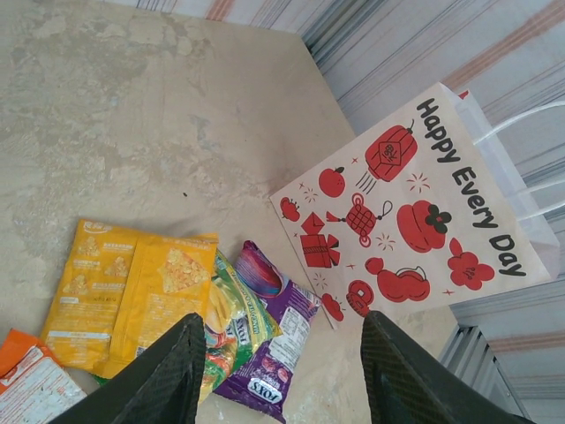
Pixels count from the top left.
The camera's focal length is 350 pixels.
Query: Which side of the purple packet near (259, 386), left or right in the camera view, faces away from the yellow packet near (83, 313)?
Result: Right
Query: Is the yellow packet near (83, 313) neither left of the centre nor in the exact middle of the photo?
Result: No
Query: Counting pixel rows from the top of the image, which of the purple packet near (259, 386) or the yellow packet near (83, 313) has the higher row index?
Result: The purple packet
